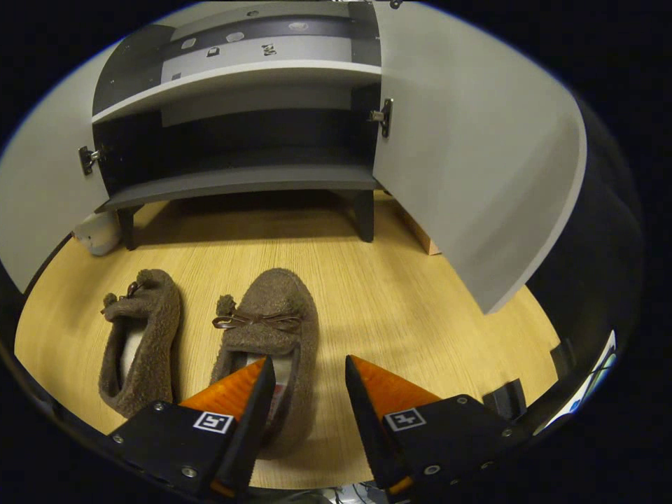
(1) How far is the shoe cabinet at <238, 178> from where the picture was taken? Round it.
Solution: 12 inches
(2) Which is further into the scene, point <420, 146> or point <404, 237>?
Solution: point <404, 237>
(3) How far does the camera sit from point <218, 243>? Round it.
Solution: 16 inches
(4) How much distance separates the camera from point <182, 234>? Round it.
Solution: 16 inches
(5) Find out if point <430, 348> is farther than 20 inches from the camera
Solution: no
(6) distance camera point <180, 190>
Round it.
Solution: 11 inches
